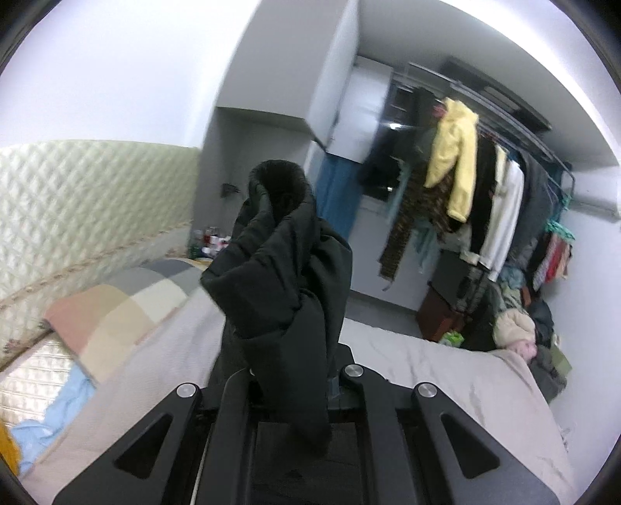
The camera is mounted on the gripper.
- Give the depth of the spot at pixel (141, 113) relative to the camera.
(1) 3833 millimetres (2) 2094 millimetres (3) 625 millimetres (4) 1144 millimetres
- 3
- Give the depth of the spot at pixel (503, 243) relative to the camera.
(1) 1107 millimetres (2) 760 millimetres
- 1
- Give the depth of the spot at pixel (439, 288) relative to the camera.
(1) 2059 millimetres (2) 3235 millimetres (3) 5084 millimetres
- 1
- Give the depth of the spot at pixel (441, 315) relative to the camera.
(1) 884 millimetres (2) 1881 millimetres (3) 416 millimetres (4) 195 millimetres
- 2
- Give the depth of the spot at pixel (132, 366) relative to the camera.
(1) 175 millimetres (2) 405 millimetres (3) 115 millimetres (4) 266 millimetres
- 2
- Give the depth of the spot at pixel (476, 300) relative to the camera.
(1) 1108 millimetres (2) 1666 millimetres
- 2
